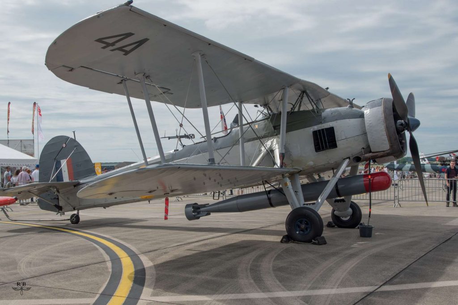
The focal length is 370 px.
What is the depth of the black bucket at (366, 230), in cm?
702.3
